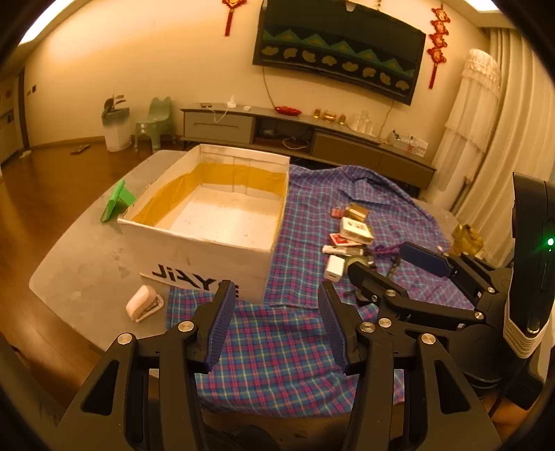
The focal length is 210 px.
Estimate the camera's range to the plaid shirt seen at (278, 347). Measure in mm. 268
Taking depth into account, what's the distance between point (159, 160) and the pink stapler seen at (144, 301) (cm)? 57.5
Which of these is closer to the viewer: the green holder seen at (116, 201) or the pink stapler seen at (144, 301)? pink stapler
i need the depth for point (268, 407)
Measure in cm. 19.6
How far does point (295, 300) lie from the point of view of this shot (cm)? 32.9
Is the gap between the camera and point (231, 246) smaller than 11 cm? no
